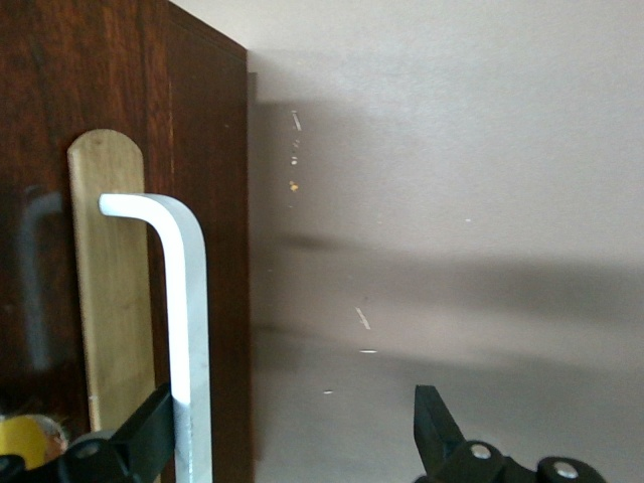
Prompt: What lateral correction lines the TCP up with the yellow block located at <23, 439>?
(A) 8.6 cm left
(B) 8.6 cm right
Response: (A) 8.6 cm left

